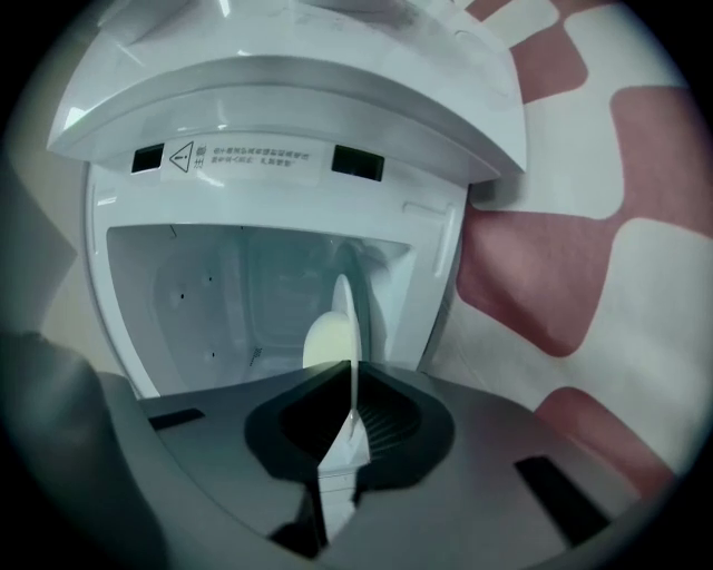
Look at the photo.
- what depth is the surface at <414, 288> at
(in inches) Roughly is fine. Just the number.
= 4
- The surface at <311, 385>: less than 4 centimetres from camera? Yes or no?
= No.
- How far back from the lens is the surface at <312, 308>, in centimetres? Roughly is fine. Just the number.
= 36
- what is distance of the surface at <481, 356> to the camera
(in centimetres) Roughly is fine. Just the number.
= 8
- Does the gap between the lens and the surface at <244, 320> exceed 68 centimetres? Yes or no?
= No.
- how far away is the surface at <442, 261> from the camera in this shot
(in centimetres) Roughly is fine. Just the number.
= 9
